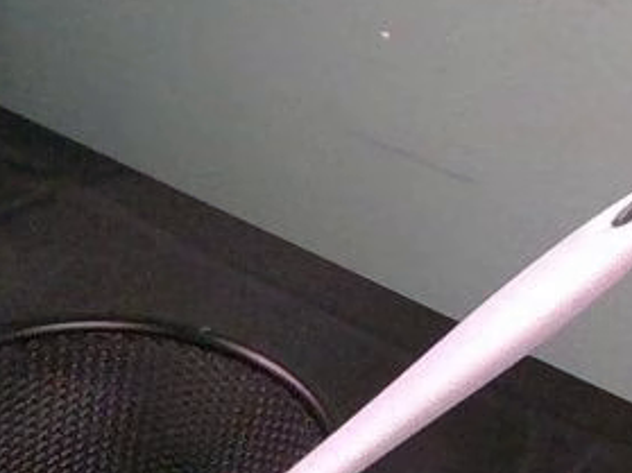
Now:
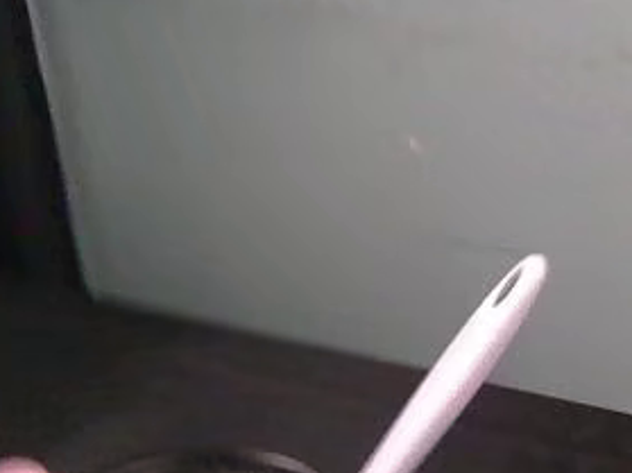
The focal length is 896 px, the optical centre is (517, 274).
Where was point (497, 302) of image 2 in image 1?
[617, 222]
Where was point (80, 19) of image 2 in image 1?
out of view
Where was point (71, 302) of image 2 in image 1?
out of view
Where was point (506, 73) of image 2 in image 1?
out of view
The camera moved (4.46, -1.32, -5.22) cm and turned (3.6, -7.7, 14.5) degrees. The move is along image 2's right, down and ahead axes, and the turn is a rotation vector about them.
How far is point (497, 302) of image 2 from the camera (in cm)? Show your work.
In image 1: (617, 222)
Lens distortion: small
Corrected for the turn = (617, 222) rotated by (-3.6, 7.7, -14.5) degrees = (730, 238)
Shift in x = 730 - 497 = 233 px
Pixels from centre = 730 - 517 = 213 px
Depth = (focal length * move right - pixels from centre * move ahead) / shift = (896 * 4.46 - 213 * (-5.22)) / 233 = (3996.16 - (-1111.86)) / 233 = 5108.02 / 233 = 21.9 cm
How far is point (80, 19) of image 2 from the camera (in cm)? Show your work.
In image 1: out of view, so can't triangulate
Estimated depth ≈ 88.6 cm
